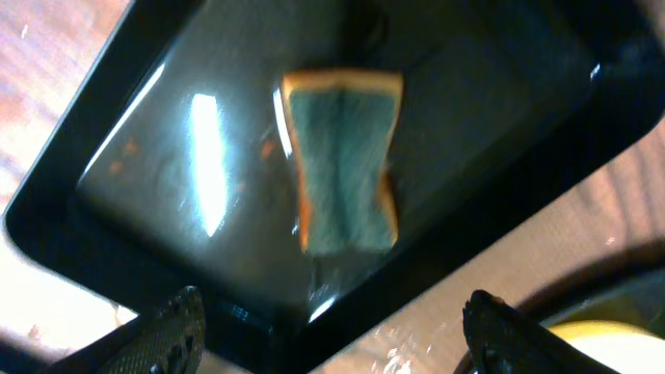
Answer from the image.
Identify whichever of the spot at pixel [135, 357] and the spot at pixel [307, 186] lies farther from the camera.
=> the spot at pixel [307, 186]
Camera-to-spot at pixel [117, 105] range?
=> 16.5 centimeters
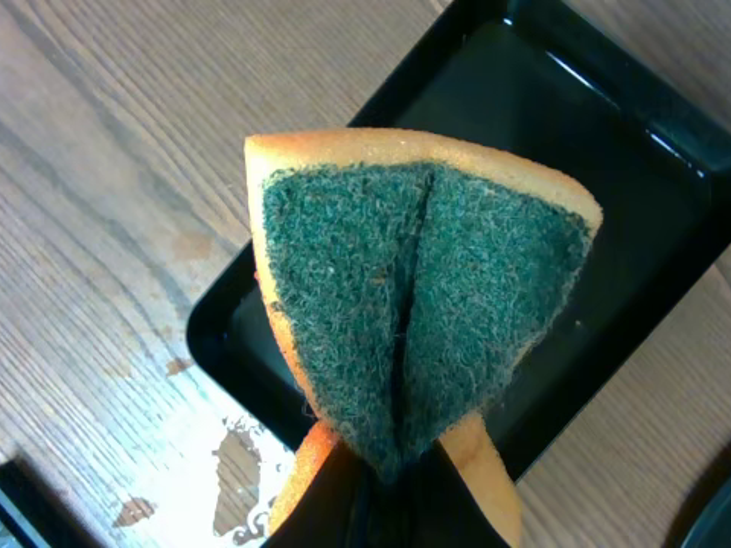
Identify whichever of the spot at pixel [293, 439] and the spot at pixel [70, 302] lies farther from the camera.
=> the spot at pixel [70, 302]
Camera-to-spot at pixel [9, 431] range?
=> 32.7 centimeters
